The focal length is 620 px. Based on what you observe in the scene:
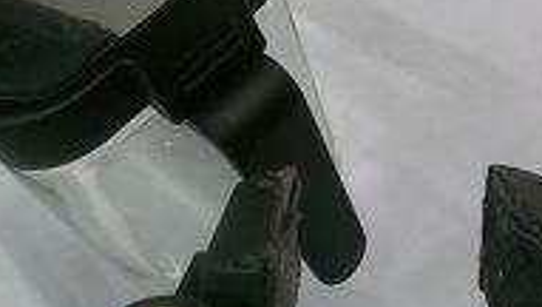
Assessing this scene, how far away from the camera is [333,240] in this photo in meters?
0.13

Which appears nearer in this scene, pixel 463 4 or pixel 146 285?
pixel 146 285

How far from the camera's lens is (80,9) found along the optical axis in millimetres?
87

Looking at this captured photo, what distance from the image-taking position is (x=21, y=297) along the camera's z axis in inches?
7.54

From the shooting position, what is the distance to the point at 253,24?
11.1cm

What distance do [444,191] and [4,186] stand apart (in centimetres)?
14.9

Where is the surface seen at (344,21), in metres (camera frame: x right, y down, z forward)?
(0.027, -0.048, 0.226)

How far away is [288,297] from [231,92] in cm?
4.1

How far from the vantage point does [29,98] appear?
3.46 inches

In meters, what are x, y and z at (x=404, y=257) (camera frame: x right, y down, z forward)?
(0.036, 0.028, 0.162)

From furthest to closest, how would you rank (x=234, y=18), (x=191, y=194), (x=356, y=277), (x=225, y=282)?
(x=191, y=194) → (x=356, y=277) → (x=234, y=18) → (x=225, y=282)

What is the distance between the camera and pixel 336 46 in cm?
21.9

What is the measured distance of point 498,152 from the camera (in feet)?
0.57

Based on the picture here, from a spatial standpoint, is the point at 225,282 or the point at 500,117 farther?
the point at 500,117

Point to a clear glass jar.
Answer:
(154, 197)

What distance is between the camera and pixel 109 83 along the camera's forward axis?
11.2 cm

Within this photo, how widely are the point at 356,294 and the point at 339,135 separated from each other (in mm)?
55

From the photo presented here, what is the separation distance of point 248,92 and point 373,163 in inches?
3.28
